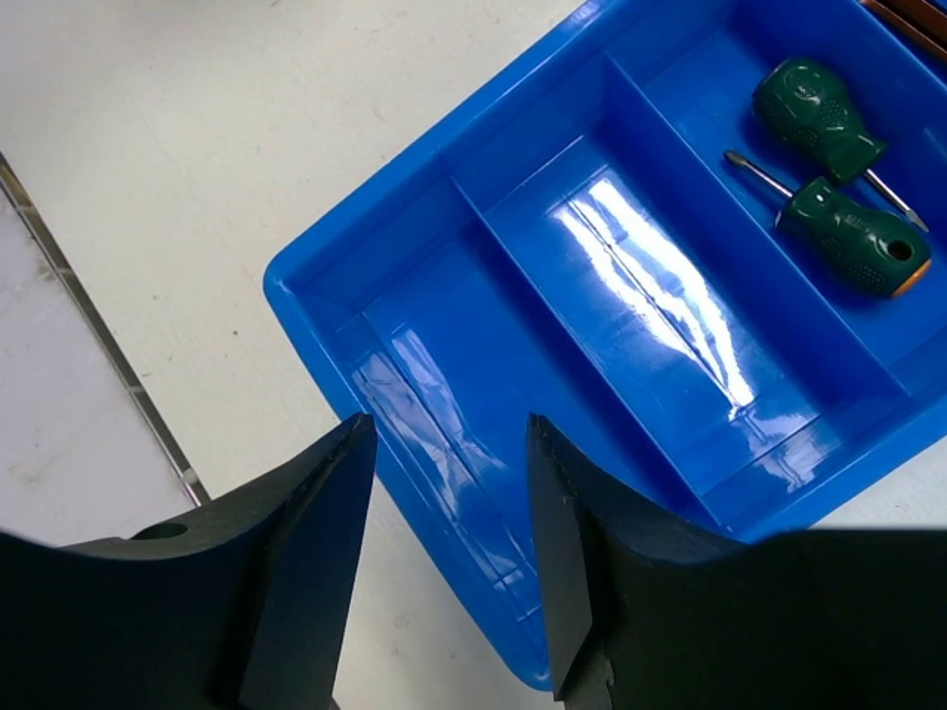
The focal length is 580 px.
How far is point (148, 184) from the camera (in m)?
0.352
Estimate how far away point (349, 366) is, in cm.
23.7
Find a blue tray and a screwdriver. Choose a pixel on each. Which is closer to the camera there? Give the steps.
Blue tray: pixel (564, 258), depth: about 29.2 cm
Screwdriver: pixel (804, 102), depth: about 24.7 cm
Comparison: 24.7 < 29.2
Answer: screwdriver
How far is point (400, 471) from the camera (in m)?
0.218
